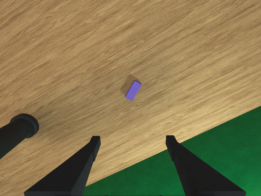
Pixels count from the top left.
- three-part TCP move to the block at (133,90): 0 centimetres right; 0 centimetres up; 28 centimetres forward.
